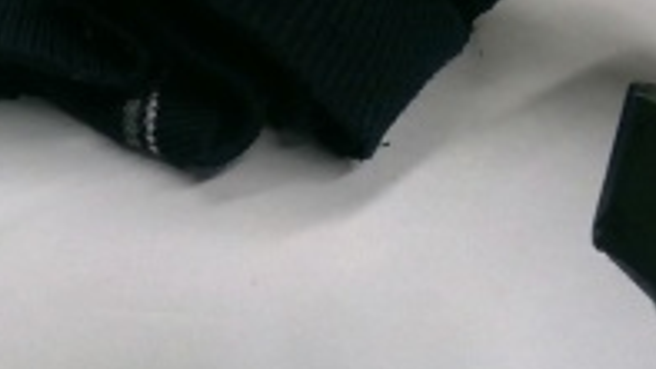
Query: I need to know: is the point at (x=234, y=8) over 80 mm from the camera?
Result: Yes
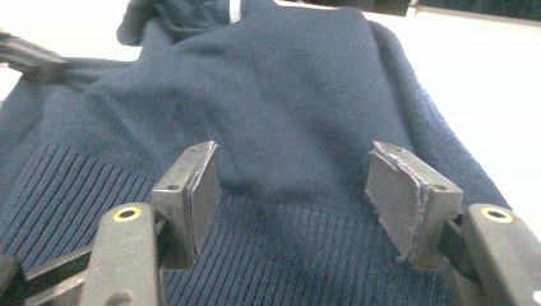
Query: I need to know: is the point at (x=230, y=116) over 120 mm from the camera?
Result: Yes
